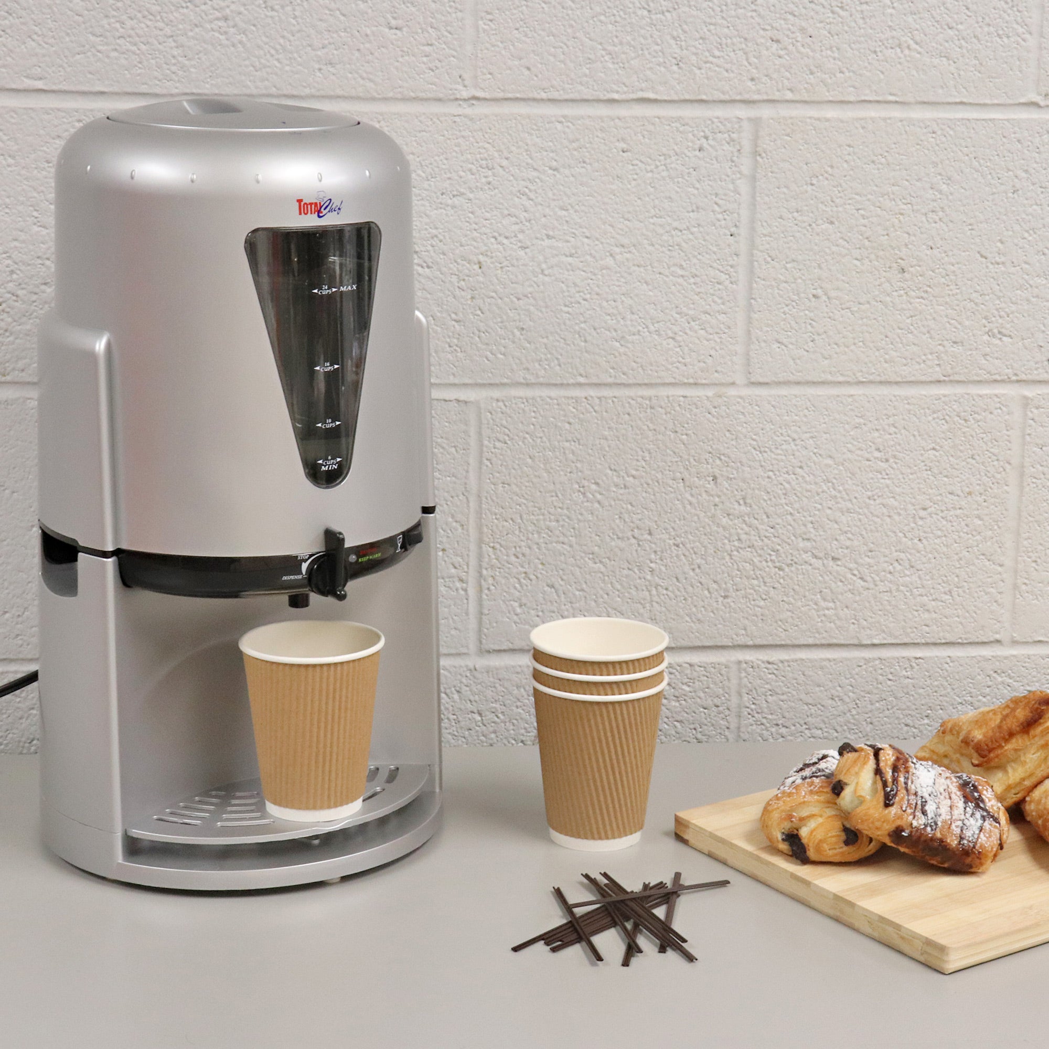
> From the camera, how far is the chocolate croissant @ column 921, row 807, in centimetres? A rough figure will do. Answer in JSON.
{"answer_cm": 113}
> How distant is the pile of coffee stirrers @ column 622, row 917 from the silver drink dispenser @ column 227, row 482, in centimetres? A rough figure will do. Answer in JSON.
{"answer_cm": 33}
> What distance separates the pile of coffee stirrers @ column 622, row 917 from the camera, in centimetres? A rough figure will do. Answer in JSON.
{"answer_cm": 112}
> What's the distance from my viewpoint to the brown ripple paper cup @ column 312, row 714, in centimetres? A rough figure will do. Answer in JSON.
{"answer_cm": 112}
